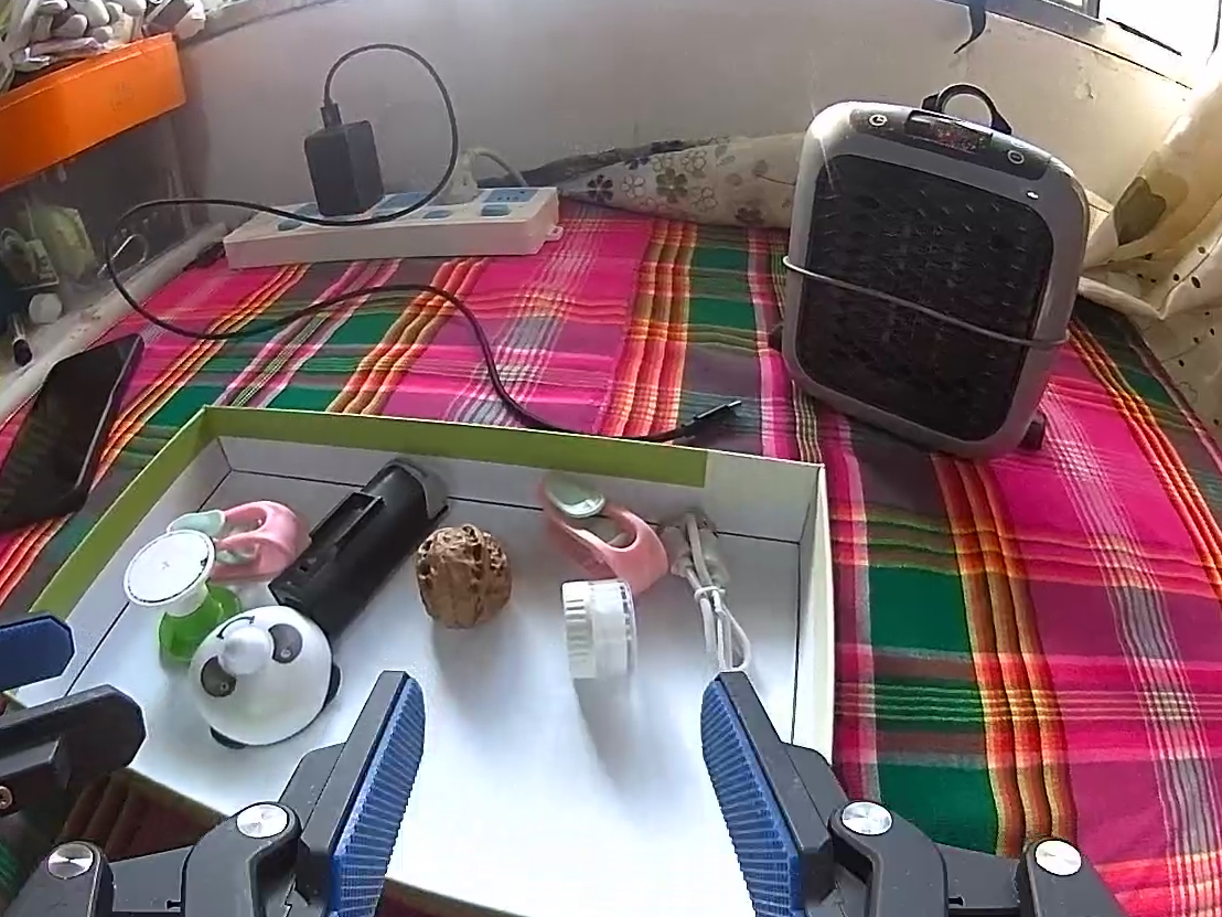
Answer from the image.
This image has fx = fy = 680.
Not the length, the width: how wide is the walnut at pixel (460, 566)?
27 mm, roughly.
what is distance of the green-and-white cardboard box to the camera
Estimated at 163 mm.
